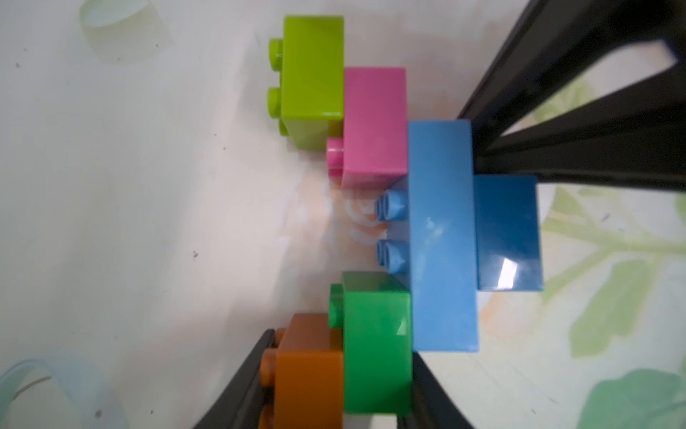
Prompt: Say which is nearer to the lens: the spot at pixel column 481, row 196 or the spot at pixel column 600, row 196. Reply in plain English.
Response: Measured from the camera, the closer of the spot at pixel column 481, row 196 and the spot at pixel column 600, row 196 is the spot at pixel column 481, row 196.

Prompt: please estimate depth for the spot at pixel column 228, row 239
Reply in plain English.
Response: The distance between the camera and the spot at pixel column 228, row 239 comes out to 110mm.

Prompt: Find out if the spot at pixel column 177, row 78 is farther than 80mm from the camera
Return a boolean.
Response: true

